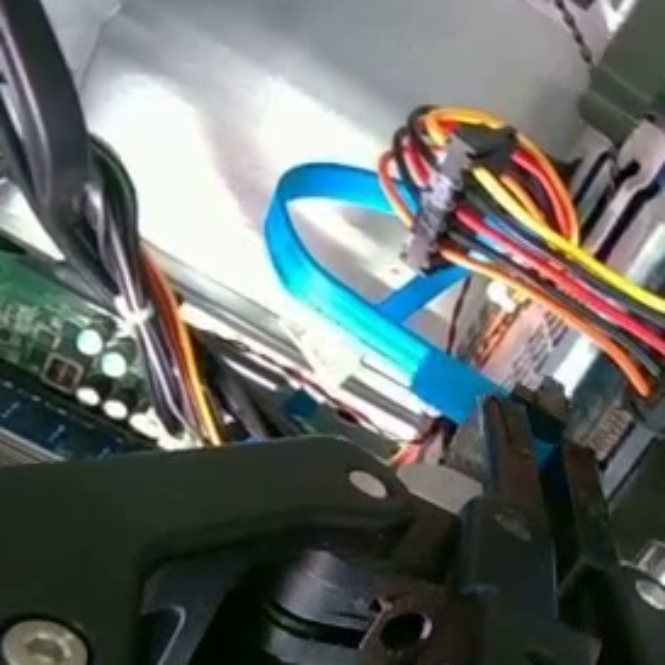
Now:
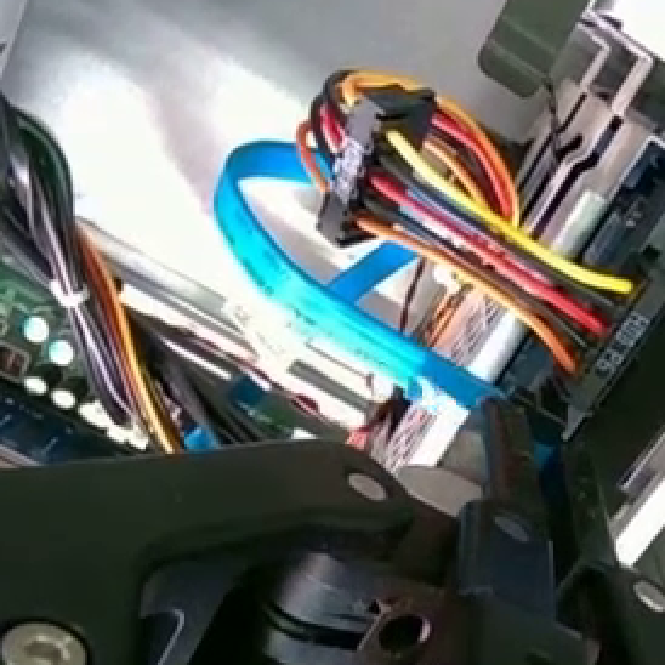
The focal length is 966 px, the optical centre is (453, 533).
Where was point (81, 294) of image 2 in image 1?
[146, 312]
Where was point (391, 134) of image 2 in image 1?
[478, 170]
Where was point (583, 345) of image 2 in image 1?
[657, 370]
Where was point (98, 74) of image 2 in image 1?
[152, 92]
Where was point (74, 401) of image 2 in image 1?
[125, 412]
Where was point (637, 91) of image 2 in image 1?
out of view
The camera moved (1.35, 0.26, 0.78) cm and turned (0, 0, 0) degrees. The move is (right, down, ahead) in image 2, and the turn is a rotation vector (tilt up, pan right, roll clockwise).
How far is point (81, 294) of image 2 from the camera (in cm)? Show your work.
Same point in image 1: (146, 312)
Lens distortion: small
Corrected for the turn = (146, 312) rotated by (0, 0, 0) degrees = (146, 312)
Shift in x = 146 - 81 = 65 px
Pixels from centre = 146 - 453 = -307 px
Depth = (focal length * move right - pixels from centre * move ahead) / shift = (966 * 1.35 - (-307) * 0.78) / 65 = (1304.1 - (-239.46)) / 65 = 1543.56 / 65 = 23.7 cm
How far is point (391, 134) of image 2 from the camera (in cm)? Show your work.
Same point in image 1: (478, 170)
Lens distortion: small
Corrected for the turn = (478, 170) rotated by (0, 0, 0) degrees = (478, 170)
Shift in x = 478 - 391 = 87 px
Pixels from centre = 478 - 453 = 25 px
Depth = (focal length * move right - pixels from centre * move ahead) / shift = (966 * 1.35 - 25 * 0.78) / 87 = (1304.1 - 19.5) / 87 = 1284.6 / 87 = 14.8 cm
